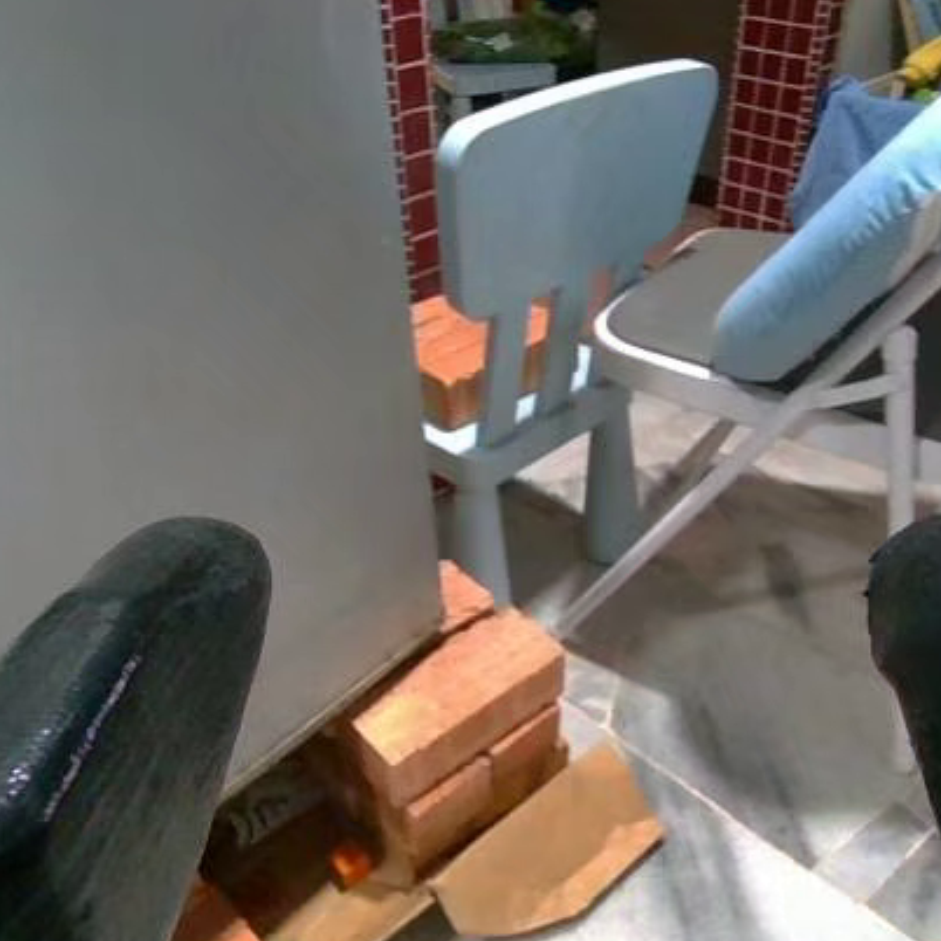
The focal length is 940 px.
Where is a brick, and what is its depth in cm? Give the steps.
Position in the image: (497, 672)
Opposite edges: (364, 766), (548, 637)
Span in pixels = sqrt((548 - 364)^2 + (766 - 637)^2) = 225 px
True span: about 21.2 cm
Depth = focal length * true span / span in pixels = 940 * 21.2 / 225 = 88.6 cm
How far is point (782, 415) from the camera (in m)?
0.842
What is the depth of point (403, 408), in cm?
73.8
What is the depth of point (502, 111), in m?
0.783
